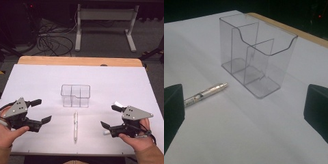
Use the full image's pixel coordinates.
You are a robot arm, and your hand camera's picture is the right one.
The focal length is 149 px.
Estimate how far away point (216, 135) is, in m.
0.202
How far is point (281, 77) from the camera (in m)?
0.259
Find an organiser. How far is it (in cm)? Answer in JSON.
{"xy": [257, 54], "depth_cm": 21.2}
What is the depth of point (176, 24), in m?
0.512
